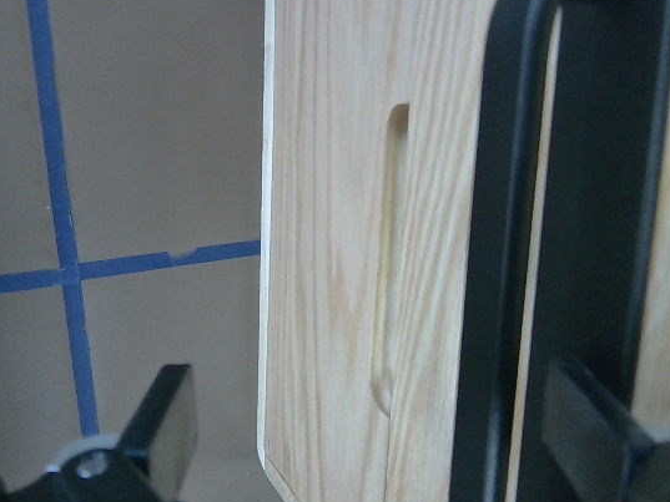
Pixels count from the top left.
how far past the long black bar handle near (504, 253) is the oblong notch near (389, 253), depth-wise
[A] 21.4 cm
[B] 10.3 cm
[B]
how far past the point at (598, 282) is the point at (417, 490), depth-wise
[A] 13.6 cm
[B] 8.0 cm
[B]
how far past the point at (468, 303) is the point at (326, 94), depth-wise
[A] 13.0 cm
[B] 28.1 cm
[A]
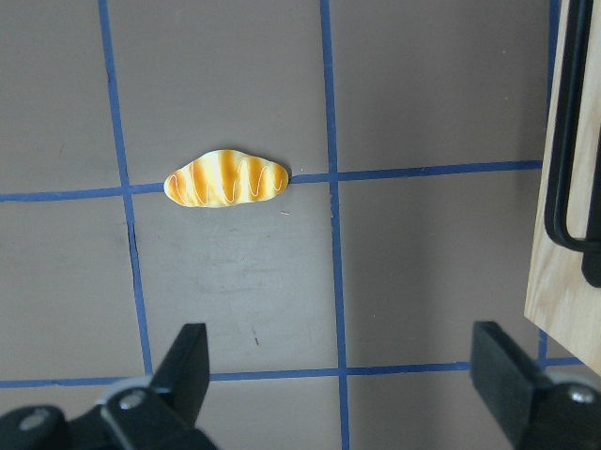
how far past the handle near (573, 141) is the point at (575, 203), depth-wise
[A] 4.8 cm
[B] 3.1 cm
[C] 7.4 cm
[A]
how far past the point at (568, 323) is the point at (186, 84), depth-wise
[A] 17.9 cm
[B] 174.7 cm
[C] 81.7 cm
[D] 38.2 cm
[A]
